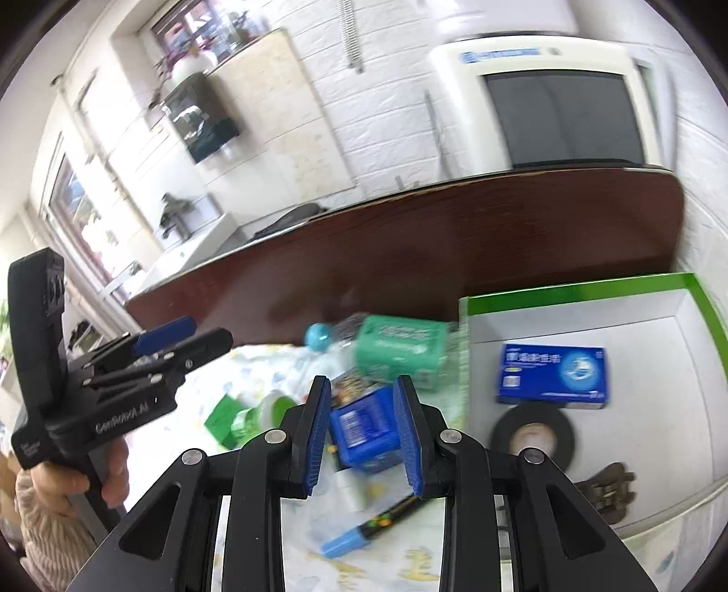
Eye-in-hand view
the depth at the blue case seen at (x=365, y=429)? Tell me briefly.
About 0.198 m.
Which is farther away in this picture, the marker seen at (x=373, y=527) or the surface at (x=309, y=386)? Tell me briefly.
The more distant is the surface at (x=309, y=386).
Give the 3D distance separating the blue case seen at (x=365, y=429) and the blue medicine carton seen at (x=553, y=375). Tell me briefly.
They're about 0.162 m apart.
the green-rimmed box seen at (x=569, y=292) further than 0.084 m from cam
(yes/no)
Yes
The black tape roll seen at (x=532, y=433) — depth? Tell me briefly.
Around 0.170 m.
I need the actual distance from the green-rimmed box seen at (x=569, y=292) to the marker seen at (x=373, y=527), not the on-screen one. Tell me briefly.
Looks like 0.251 m.
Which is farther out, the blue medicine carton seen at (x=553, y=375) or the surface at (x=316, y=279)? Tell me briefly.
It would be the surface at (x=316, y=279).
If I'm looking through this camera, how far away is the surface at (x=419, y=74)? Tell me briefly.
It's 0.461 m away.
